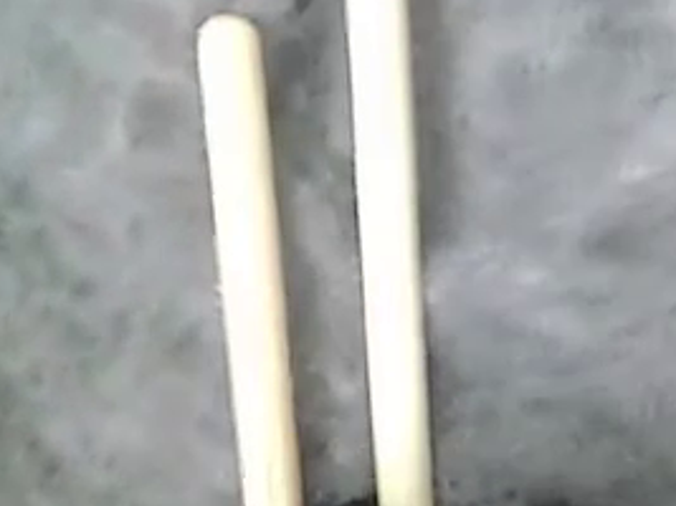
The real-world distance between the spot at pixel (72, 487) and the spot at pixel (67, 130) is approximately 37mm.
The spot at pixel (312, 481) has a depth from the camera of 120mm.
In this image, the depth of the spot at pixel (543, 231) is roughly 115mm.
